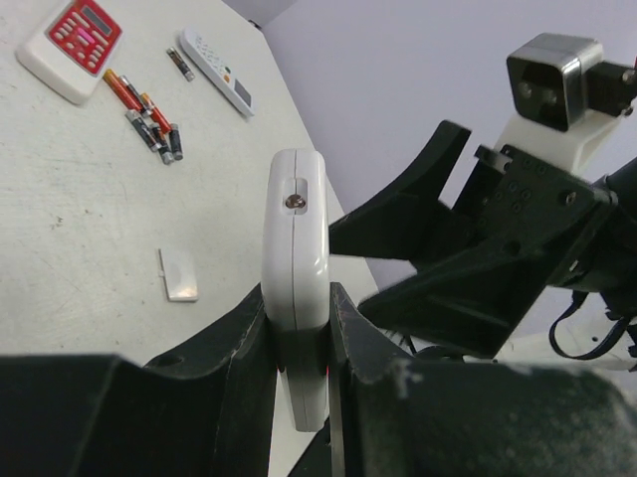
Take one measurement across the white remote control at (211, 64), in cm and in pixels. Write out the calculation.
True size ≈ 14.1 cm
Edges: (182, 32), (254, 111)
Apparent size = √((254 − 182)² + (111 − 32)²) = 107 px
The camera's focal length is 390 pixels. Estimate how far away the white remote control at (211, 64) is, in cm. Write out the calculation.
Depth = focal length × true size ÷ apparent size = 390 × 14.1 ÷ 107 = 51.4 cm
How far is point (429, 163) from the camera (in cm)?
25.1
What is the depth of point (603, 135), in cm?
20.2
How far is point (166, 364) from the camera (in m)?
0.074
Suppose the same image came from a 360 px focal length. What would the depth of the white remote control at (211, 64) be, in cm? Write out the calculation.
Depth = focal length × true size ÷ apparent size = 360 × 14.1 ÷ 107 = 47.4 cm
